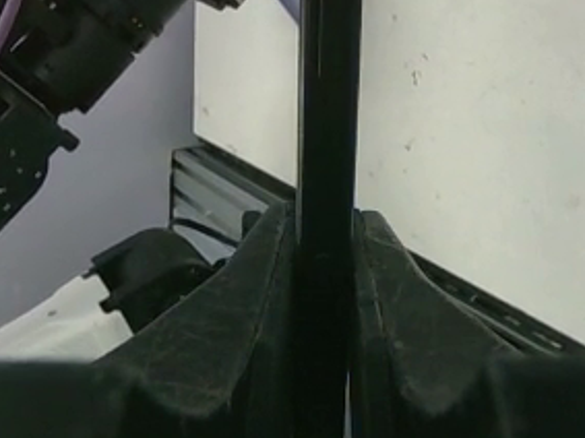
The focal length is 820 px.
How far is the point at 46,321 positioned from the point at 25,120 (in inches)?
5.83

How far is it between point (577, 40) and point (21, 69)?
0.300 metres

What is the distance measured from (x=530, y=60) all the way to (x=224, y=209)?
42.0 centimetres

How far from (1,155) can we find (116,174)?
1.261ft

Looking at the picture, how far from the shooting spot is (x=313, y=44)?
10.4cm

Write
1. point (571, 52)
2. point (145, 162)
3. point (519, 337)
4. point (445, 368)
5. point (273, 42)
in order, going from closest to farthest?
point (445, 368)
point (571, 52)
point (519, 337)
point (273, 42)
point (145, 162)

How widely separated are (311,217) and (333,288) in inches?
0.42

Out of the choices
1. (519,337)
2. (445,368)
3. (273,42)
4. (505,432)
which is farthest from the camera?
(273,42)

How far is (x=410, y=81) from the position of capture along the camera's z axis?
487 millimetres

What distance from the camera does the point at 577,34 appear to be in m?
0.365

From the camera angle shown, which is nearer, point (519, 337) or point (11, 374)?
point (11, 374)

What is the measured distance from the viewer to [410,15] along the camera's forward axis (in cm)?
47.8

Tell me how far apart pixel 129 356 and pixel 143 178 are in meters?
0.797

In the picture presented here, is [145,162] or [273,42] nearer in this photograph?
[273,42]

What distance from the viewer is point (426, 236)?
49.4 centimetres

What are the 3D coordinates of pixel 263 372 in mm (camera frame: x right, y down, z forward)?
(-2, 13, 75)

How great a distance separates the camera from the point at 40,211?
0.824 meters

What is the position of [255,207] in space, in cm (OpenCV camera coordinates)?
(-3.1, -1.1, 70.5)

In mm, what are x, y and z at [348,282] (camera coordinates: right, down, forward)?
(8, 9, 115)

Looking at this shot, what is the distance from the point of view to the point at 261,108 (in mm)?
673

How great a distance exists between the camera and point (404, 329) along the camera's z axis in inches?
3.44

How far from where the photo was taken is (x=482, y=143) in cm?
43.7
